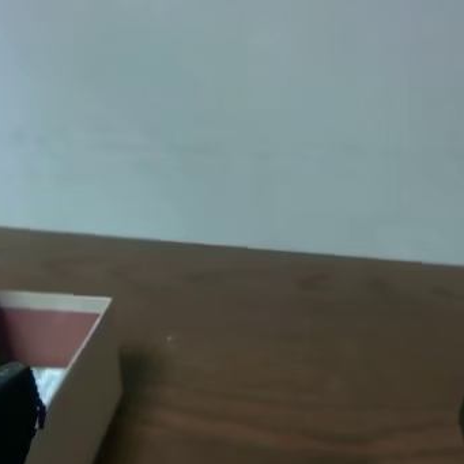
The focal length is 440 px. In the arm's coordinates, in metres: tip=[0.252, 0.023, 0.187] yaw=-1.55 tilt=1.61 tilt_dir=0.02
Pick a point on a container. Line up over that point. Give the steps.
Container: pixel (85, 388)
Where the gripper would land: below the picture
Error right in the picture ≈ -0.107 m
Error up in the picture ≈ 0.153 m
Picture right, in the arm's axes = (cos(yaw), sin(yaw)) = (cos(-1.55), sin(-1.55)) = (0.021, -1.000)
Picture up, in the arm's axes = (-sin(yaw), cos(yaw)) = (1.000, 0.021)
Move = error right · picture right + error up · picture up = -0.107 · (0.021, -1.000) + 0.153 · (1.000, 0.021) = (0.151, 0.110) m
Target = tip + move = (0.252, 0.023) + (0.151, 0.110) = (0.403, 0.133) m
Distance to move = √(0.151² + 0.110²) = 0.187 m
Already lined up (within 0.02 m)? 0.187 ≥ 0.02, so no
